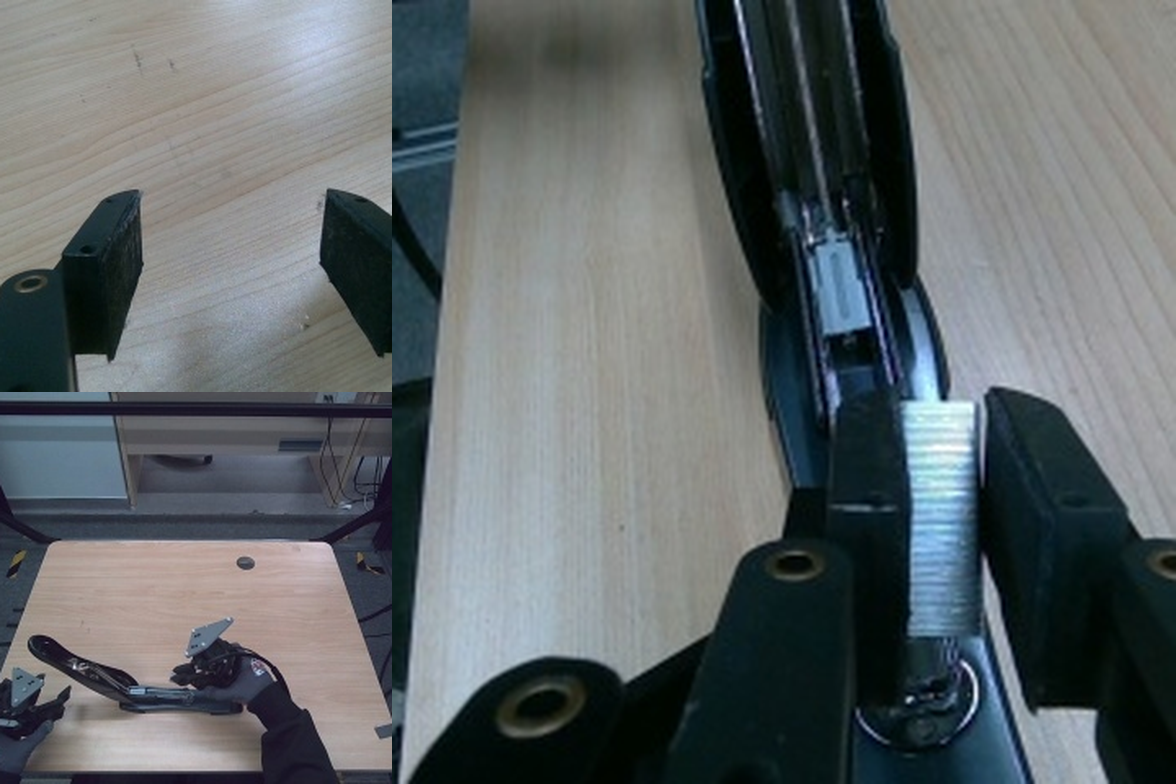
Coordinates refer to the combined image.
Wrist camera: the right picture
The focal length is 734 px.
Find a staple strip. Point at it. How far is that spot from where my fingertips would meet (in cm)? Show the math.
Where the fingertips would meet: at (936, 445), depth ≈ 11.2 cm
Staple strip: at (942, 506), depth ≈ 9.9 cm
Ahead = object depth - fingertip depth = 9.9 - 11.2 = -1.3 cm
Right of the fingertips ≈ 0.0 cm
Down from the fingertips ≈ 0.7 cm
Straight-line distance = √(ahead² + right² + down²) = √((-1.3)² + 0.0² + 0.7²) = 1.5 cm
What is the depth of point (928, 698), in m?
0.16
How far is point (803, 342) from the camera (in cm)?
19.2
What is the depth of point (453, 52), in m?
1.35
